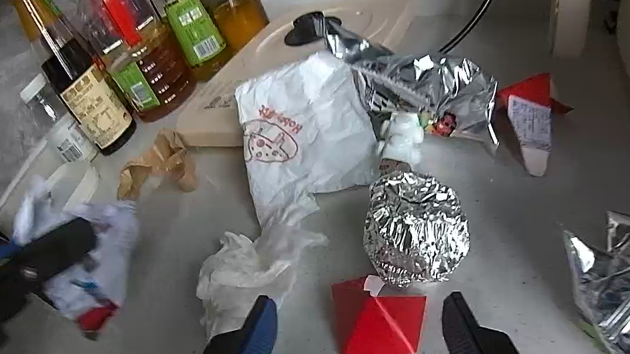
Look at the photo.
To put the foil ball at (417,233) where the white printed bag at (300,133) is, should it go right or left in the photo? Format: JSON
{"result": "left"}
Would getting the white printed bag at (300,133) to the red paper pyramid at (379,321) involve moving it closer to the camera or farther from the camera? Format: JSON
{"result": "closer"}
left or right: which way does the crumpled white plastic wrap at (252,268) go to reach the red paper pyramid at (379,321)? Format: JSON
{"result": "right"}
With the gripper camera view in mind, would the foil ball at (417,233) be narrower than 3.1 centimeters? Format: JSON
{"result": false}
Down or up: in the picture, where is the red paper pyramid at (379,321) compared with the foil ball at (417,233)? Format: JSON
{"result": "down"}
On the screen, which way vertically is the crumpled white plastic wrap at (252,268) from the white printed bag at (300,133)? Up or down? Format: JSON
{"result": "down"}
